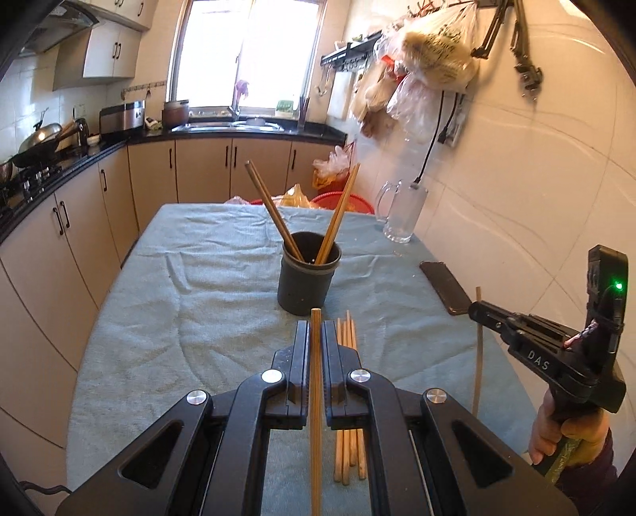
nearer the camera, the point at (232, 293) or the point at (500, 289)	point at (232, 293)
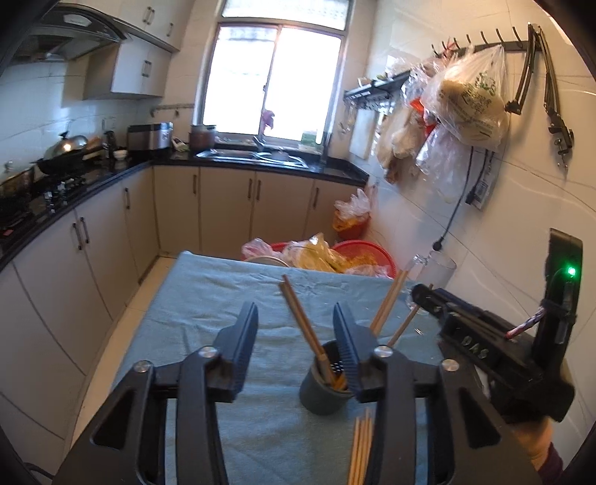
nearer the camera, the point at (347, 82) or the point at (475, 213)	point at (475, 213)
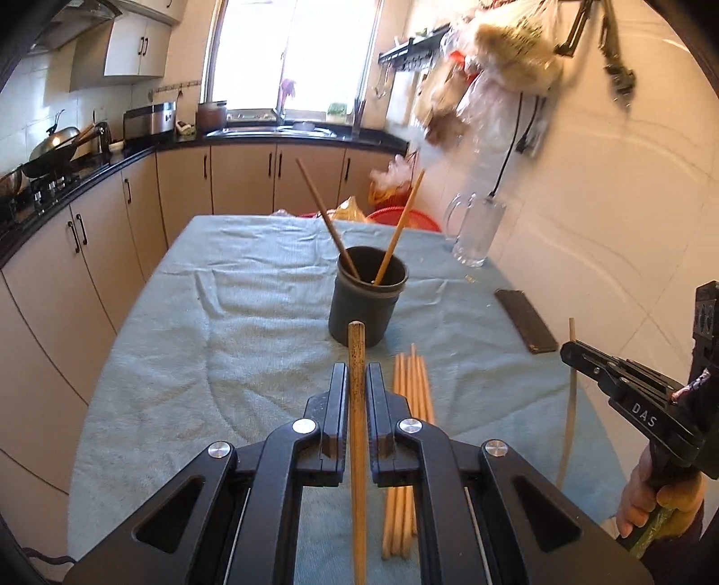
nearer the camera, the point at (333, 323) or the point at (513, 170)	point at (333, 323)
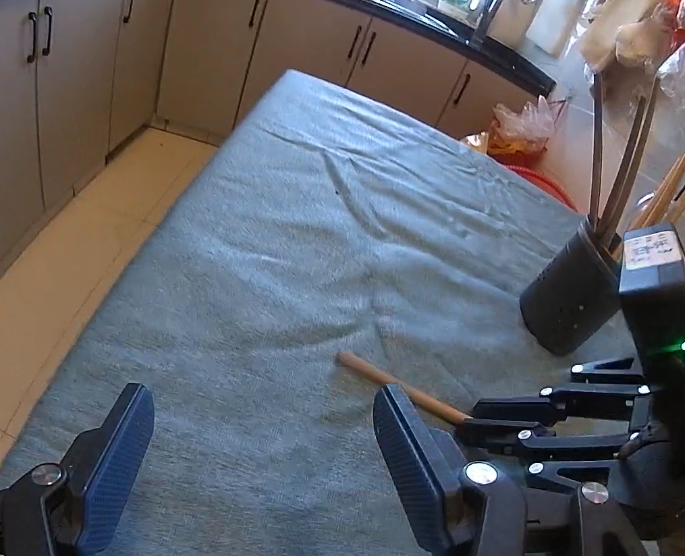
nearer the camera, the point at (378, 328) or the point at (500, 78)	point at (378, 328)
